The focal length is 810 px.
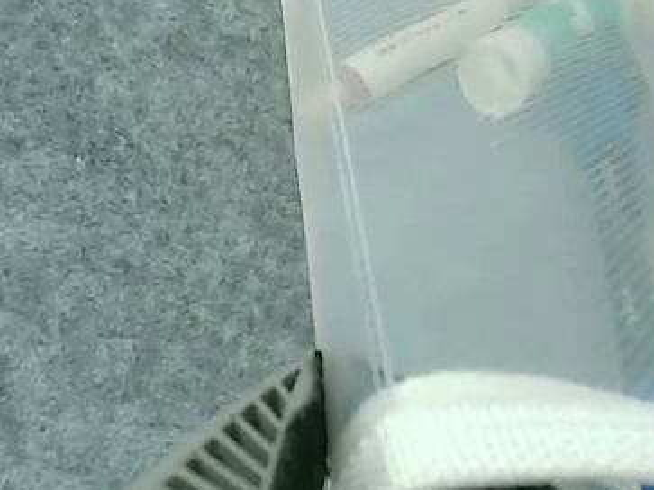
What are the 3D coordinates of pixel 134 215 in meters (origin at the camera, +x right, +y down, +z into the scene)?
(-0.061, -0.009, 0.272)

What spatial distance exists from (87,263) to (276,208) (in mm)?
62

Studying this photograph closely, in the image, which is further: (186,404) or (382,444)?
(186,404)

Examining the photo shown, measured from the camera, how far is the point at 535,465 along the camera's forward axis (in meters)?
0.10

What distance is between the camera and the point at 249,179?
10.75 inches

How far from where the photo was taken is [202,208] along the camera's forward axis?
272mm

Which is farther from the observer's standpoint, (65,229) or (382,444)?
(65,229)

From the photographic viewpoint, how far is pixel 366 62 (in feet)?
0.82

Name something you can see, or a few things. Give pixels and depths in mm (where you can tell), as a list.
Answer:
- green-capped stick (537, 40): 264 mm
- blue pen (626, 267)
- white pen (418, 40): 255 mm
- clear pouch (563, 249)

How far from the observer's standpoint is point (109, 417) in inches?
10.61

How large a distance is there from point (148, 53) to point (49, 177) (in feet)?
0.17

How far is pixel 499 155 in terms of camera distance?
259 mm

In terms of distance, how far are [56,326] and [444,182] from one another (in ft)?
0.43

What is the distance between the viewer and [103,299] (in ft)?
0.89

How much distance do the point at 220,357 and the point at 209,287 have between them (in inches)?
0.92

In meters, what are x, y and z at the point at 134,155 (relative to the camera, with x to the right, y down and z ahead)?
(-0.061, -0.028, 0.272)

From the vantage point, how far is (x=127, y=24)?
10.77 inches
